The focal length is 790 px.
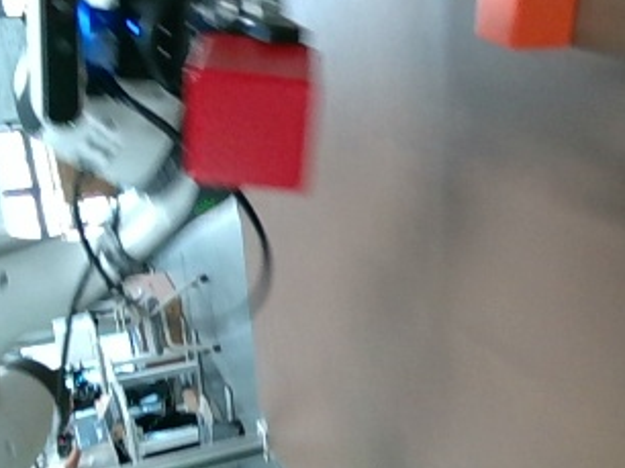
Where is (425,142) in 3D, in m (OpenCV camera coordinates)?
(0.113, -0.089, 0.782)

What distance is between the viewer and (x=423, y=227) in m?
0.812

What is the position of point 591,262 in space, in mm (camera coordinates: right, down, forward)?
(204, 20, 560)

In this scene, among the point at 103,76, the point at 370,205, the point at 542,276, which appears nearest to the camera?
the point at 103,76

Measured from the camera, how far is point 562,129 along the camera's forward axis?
57.4 cm

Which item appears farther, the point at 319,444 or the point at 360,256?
the point at 319,444

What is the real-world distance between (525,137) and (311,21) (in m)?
0.484

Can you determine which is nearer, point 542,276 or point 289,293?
point 542,276

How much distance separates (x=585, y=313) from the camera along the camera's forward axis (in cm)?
57.4

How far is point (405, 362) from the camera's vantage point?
0.906 m

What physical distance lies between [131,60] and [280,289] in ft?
2.995

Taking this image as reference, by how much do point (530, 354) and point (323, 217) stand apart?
1.612 feet

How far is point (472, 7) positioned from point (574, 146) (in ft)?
0.570

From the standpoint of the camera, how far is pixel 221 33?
0.392m

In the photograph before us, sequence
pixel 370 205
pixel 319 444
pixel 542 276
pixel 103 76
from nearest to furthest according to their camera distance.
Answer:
pixel 103 76 → pixel 542 276 → pixel 370 205 → pixel 319 444

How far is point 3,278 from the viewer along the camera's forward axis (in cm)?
65.7

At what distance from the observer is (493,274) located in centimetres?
69.4

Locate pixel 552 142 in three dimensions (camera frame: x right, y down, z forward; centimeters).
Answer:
(18.1, -6.9, 58.9)

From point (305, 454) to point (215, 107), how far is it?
43.33 inches

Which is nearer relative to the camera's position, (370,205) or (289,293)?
(370,205)

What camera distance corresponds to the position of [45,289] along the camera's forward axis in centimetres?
66.2

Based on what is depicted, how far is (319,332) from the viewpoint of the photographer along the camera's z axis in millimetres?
1191

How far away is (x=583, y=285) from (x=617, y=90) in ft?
0.475
